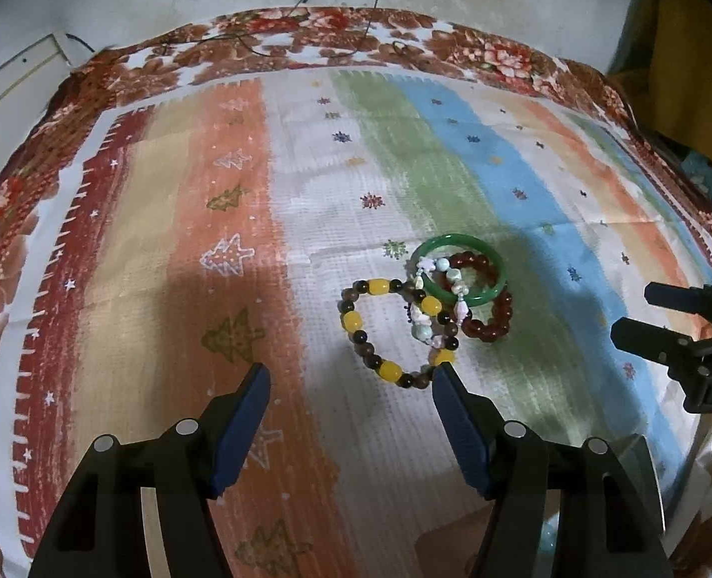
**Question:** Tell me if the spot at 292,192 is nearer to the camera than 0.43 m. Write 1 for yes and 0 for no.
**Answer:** 1

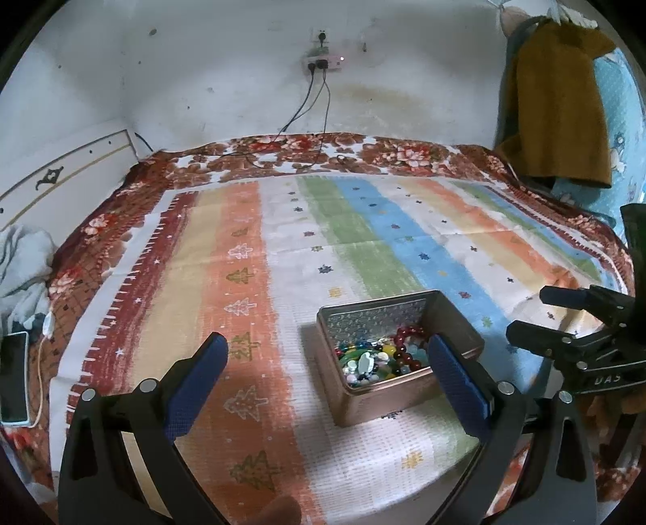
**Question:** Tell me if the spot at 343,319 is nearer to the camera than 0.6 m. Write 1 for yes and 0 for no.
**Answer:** 1

